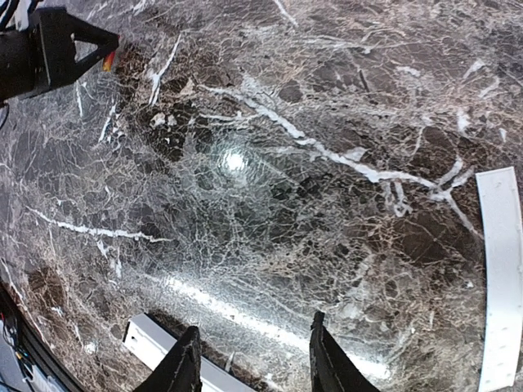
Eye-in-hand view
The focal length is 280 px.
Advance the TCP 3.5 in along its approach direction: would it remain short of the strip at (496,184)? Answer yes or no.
no
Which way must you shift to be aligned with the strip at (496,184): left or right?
right
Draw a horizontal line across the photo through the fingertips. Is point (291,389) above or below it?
below
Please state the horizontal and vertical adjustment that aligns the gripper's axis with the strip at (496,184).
right: 5.7 in, up: 1.6 in
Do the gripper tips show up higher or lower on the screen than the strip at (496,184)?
lower
